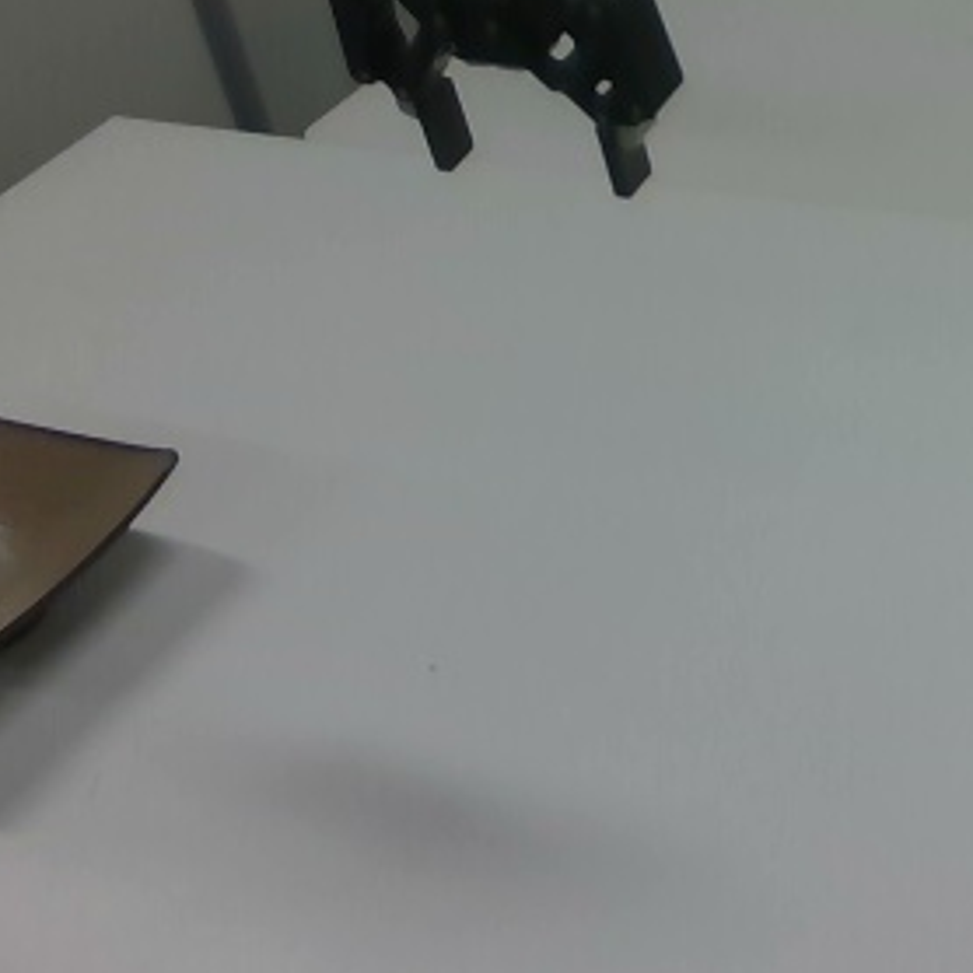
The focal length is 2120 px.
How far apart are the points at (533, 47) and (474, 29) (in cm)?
3.1
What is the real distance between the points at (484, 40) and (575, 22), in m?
0.037
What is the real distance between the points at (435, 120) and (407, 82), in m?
0.025
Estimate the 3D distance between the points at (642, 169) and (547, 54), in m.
0.065
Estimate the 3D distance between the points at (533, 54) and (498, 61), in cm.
2.7
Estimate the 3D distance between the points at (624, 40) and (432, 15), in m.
0.084
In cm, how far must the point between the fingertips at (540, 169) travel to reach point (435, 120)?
5.0
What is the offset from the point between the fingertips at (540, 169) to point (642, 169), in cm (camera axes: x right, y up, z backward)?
4.6, -0.2, 3.5
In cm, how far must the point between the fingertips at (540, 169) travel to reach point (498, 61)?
6.5
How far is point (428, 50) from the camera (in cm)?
87.0
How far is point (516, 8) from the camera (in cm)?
84.0
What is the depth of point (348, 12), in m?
0.884
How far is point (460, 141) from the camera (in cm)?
93.3
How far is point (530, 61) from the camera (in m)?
0.848
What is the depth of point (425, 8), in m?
0.863
